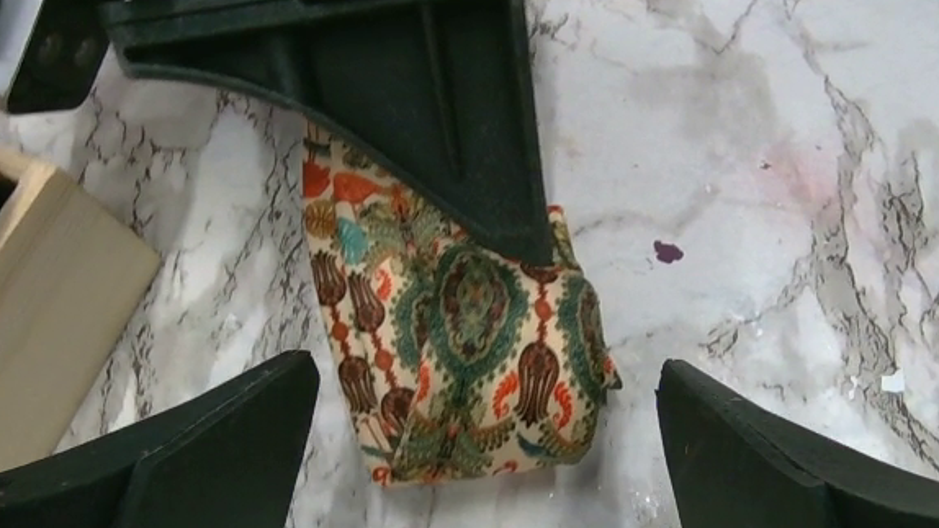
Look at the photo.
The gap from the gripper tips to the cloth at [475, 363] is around 1.1cm.
